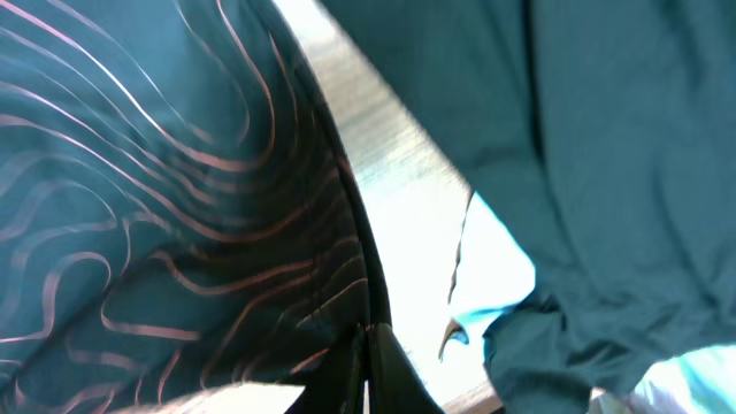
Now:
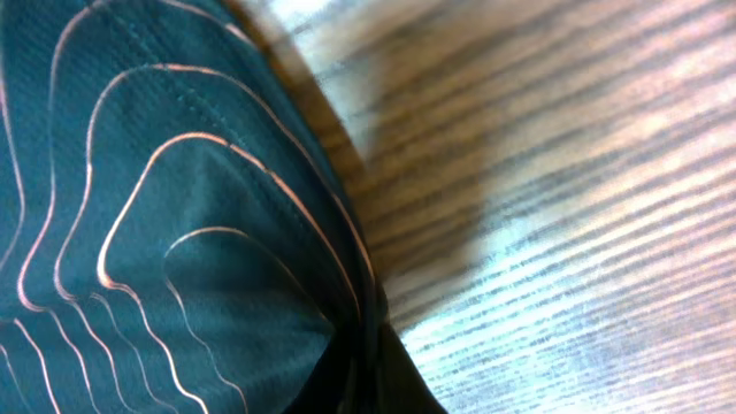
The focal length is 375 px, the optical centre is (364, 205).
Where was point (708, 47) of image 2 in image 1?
[366, 83]
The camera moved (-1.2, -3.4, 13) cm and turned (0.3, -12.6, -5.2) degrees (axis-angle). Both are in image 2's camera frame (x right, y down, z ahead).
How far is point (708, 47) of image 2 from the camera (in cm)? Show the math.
Same point in image 1: (366, 83)
Lens distortion: small
Corrected for the turn = (366, 83) rotated by (-0.3, 12.6, 5.2) degrees = (461, 86)
Shift in x = 461 − 708 = -247 px
Pixels from centre = 461 − 364 = 97 px
Depth = (focal length × move right − pixels from centre × move ahead) / shift = (375 × (-1.2) − 97 × 13) / (-247) = (-450 − 1261) / (-247) = -1711 / (-247) = 6.9 cm
